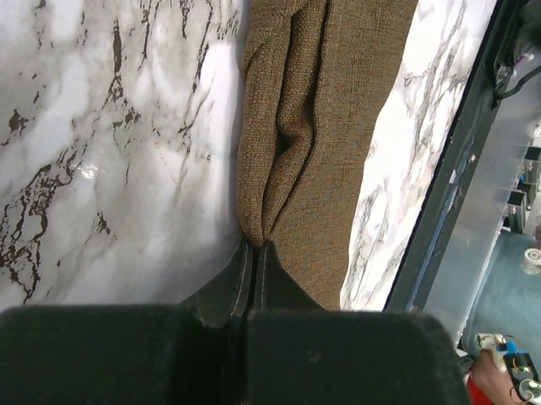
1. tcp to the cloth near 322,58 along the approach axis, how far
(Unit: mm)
52 mm
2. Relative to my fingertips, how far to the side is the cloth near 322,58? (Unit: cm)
Right by 2.7 cm
